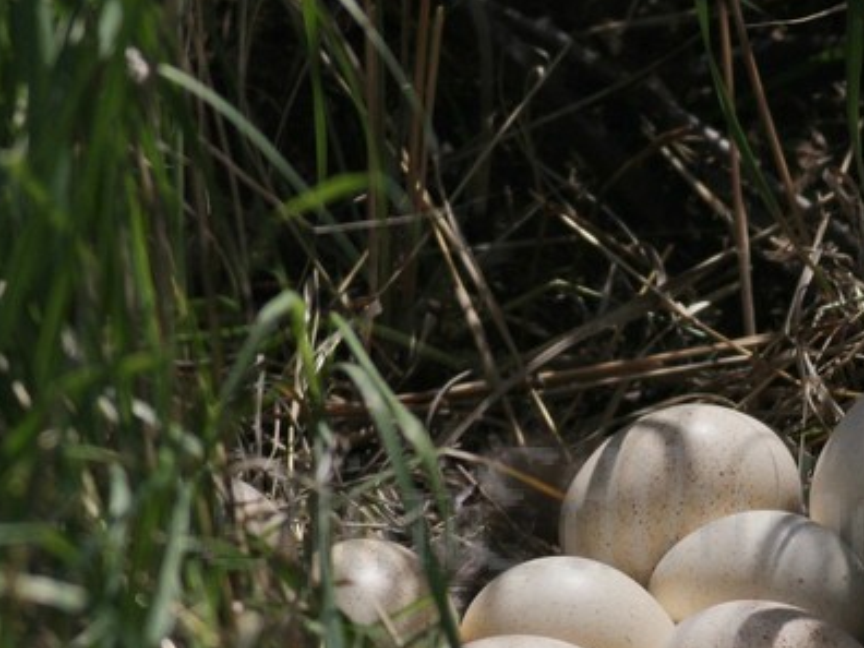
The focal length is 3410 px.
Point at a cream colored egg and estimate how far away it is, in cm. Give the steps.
Pixel: (673, 483)
Edges: (561, 526), (784, 444)
Span in pixels = √((784 − 561)² + (526 − 444)²) = 238 px
True span ≈ 5.9 cm
Distance = focal length × true span ÷ span in pixels = 3410 × 5.9 ÷ 238 = 84.5 cm
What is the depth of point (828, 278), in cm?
89.8
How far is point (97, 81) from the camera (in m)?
0.63
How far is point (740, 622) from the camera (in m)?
0.79
